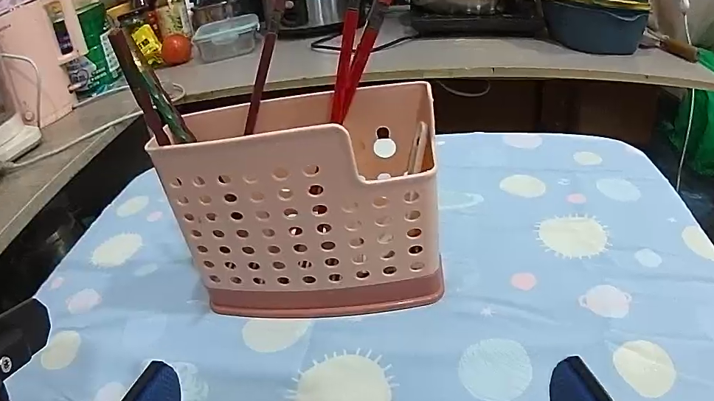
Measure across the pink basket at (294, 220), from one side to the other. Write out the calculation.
Real size: about 15.8 cm
Opposite edges: (285, 97), (315, 315)
Size in pixels = sqrt((315 - 285)^2 + (315 - 97)^2) = 220 px
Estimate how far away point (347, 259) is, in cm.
30.4
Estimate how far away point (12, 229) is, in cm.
39.6
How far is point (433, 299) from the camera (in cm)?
32.6
